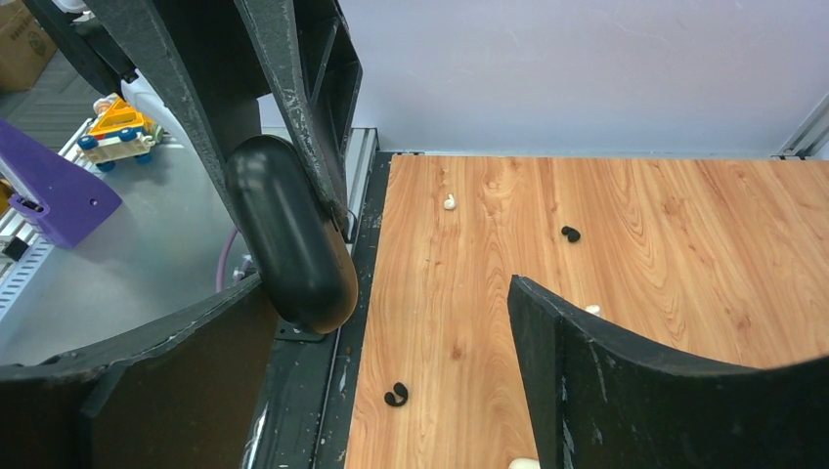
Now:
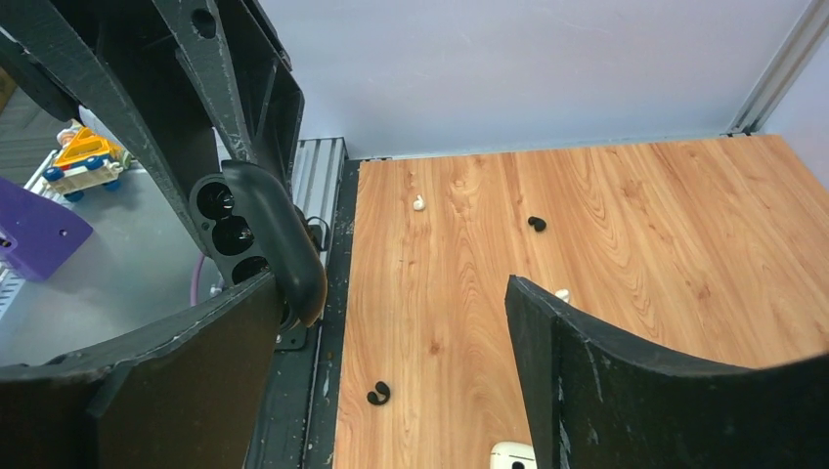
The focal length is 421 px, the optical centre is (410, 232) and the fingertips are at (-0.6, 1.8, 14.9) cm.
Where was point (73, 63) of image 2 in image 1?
[130, 22]
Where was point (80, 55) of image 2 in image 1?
[139, 15]
